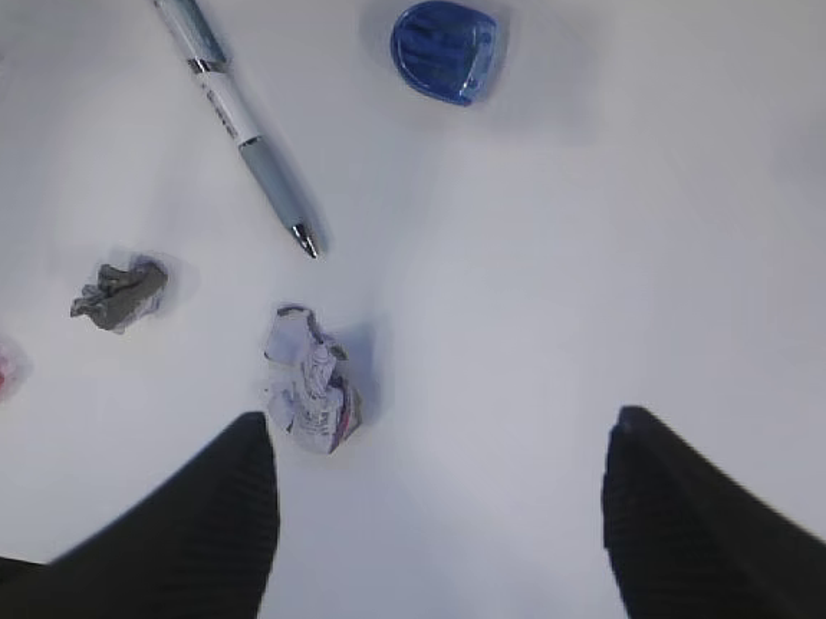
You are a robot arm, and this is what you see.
jaw alignment to the blue pencil sharpener (cm): 1 right, then 4 up
fingertips to the blue pencil sharpener along approach axis (cm): 20
